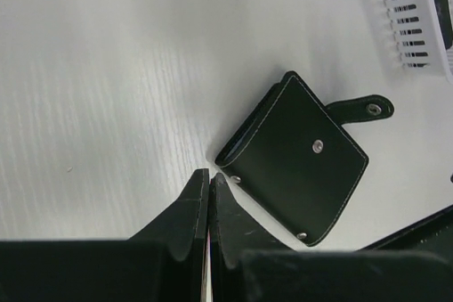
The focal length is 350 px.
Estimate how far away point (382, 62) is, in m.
0.281
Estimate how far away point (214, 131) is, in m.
0.219
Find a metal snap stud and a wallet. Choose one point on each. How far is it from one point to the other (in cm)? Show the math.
Metal snap stud: at (319, 145), depth ≈ 23.5 cm
Wallet: at (293, 158), depth ≈ 22.7 cm
Difference in the image plane ≈ 2.1 cm
Depth difference = 23.5 - 22.7 = 0.8 cm
Straight-line distance = √(difference in the image plane² + depth difference²) = √(2.1² + 0.8²) = 2.2 cm
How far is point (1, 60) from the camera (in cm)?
16.3
